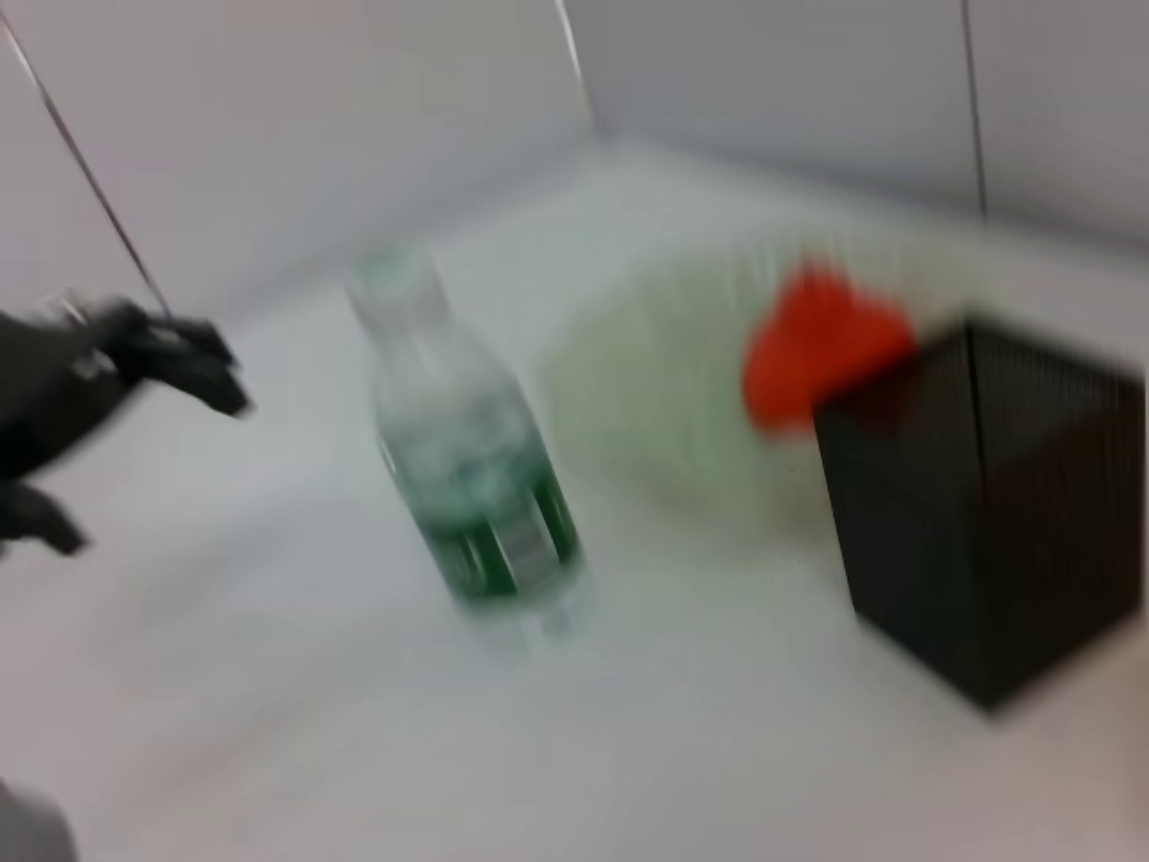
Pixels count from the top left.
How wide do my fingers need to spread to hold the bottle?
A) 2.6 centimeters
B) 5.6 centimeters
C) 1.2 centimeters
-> B
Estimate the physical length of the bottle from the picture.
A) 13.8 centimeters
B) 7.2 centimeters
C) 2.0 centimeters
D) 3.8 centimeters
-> A
